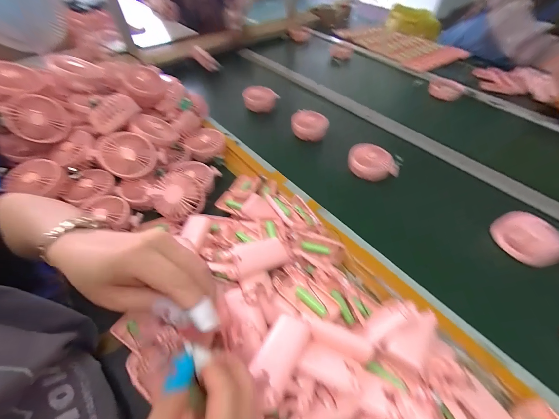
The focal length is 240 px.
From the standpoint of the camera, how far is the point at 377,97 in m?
1.103

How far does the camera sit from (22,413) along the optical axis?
215mm

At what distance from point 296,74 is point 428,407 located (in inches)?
36.81

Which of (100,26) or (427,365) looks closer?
(427,365)

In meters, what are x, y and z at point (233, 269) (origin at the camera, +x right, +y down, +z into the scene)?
(-0.062, 0.082, 0.329)

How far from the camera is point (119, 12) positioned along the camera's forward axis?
88.3 centimetres

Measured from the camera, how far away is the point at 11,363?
0.690ft

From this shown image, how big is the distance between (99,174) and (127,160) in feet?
0.301

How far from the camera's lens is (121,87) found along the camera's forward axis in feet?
1.854

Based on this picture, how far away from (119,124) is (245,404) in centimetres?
51.4

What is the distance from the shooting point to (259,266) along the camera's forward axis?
34.8cm

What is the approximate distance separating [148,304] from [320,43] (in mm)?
1250

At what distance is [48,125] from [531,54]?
48.86 inches

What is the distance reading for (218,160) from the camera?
1.896 ft

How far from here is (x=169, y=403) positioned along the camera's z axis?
16.8cm

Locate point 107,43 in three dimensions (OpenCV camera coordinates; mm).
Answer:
(-634, -614, 893)

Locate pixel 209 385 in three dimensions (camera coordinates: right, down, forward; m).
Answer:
(-0.051, 0.128, 0.176)

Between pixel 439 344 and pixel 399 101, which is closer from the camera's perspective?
pixel 439 344

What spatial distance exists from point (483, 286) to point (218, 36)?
1.299m

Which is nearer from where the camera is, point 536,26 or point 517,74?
point 536,26

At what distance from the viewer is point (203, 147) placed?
1.866 ft

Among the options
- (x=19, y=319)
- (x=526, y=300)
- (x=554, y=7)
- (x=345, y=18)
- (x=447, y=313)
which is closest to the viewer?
(x=19, y=319)

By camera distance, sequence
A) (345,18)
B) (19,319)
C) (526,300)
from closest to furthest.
1. (19,319)
2. (526,300)
3. (345,18)
